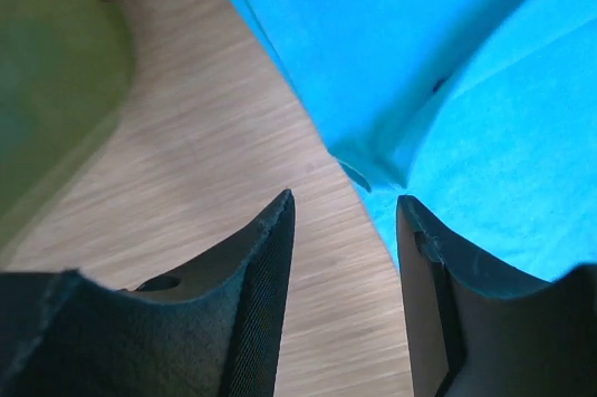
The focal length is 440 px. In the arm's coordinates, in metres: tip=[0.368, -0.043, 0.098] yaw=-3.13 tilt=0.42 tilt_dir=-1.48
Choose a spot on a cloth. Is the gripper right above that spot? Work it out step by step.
Cloth: pixel (492, 44)
Where the gripper would land: (355, 109)
Offset right in the image ≈ 0.065 m
Offset up in the image ≈ 0.034 m
Image right, in the arm's axes = (cos(yaw), sin(yaw)) = (cos(-3.13), sin(-3.13)) = (-1.000, -0.012)
Image up, in the arm's axes = (-sin(yaw), cos(yaw)) = (0.012, -1.000)
Move = offset right × image right + offset up × image up = 0.065 × (-1.000, -0.012) + 0.034 × (0.012, -1.000) = (-0.065, -0.035) m
Target = tip + move = (0.368, -0.043) + (-0.065, -0.035) = (0.303, -0.078) m
Distance to move = √((-0.065)² + (-0.035)²) = 0.074 m
Lined up (within 0.02 m)? 0.074 ≥ 0.02, so no
